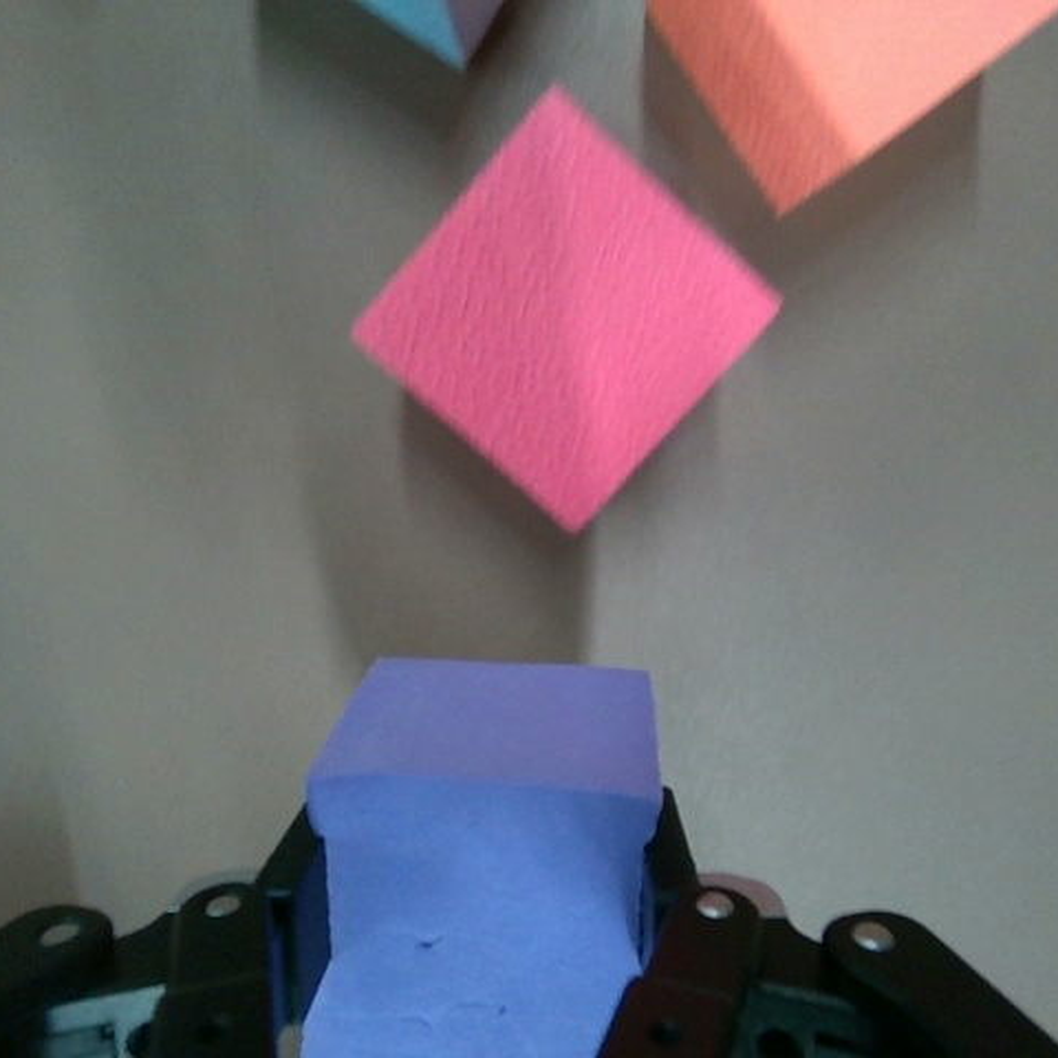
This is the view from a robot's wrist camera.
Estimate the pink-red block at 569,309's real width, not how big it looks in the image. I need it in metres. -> About 0.059 metres, judging by the image.
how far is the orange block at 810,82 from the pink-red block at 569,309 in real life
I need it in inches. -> Estimated: 2.4 inches.
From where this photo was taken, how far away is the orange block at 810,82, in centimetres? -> Estimated at 15.8 centimetres.
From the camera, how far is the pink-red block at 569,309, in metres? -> It's roughly 0.164 metres from the lens.
